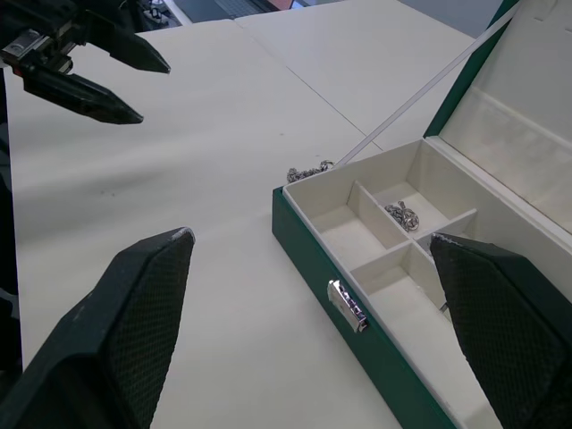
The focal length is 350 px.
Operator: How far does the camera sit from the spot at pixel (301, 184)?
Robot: 11.6 in.
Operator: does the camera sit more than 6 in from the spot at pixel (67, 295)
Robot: Yes.
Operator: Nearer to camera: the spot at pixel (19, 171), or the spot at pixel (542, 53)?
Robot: The spot at pixel (542, 53).
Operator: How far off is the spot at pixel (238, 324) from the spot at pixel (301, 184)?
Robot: 4.9 in.
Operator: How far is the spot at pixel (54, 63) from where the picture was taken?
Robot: 9.5 in.
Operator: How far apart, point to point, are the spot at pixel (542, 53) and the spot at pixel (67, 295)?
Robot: 16.6 in.
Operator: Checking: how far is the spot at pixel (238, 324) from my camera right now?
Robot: 10.5 in.
